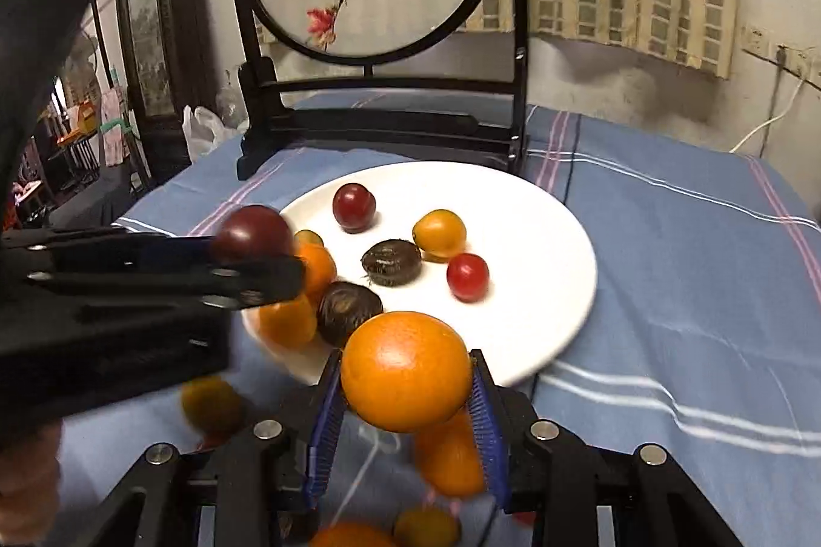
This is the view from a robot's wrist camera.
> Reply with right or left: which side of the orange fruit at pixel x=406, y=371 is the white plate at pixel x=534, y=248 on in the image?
Right.
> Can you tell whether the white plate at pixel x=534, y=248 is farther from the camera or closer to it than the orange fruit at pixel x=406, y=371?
Farther.
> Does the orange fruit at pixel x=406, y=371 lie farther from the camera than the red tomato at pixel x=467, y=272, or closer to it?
Closer.
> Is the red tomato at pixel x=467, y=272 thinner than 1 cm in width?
No.
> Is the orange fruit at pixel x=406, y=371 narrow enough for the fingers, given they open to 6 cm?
Yes.
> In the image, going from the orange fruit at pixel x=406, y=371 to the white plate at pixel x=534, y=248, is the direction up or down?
Up.
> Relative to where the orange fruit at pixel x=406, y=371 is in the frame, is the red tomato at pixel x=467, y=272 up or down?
Up.
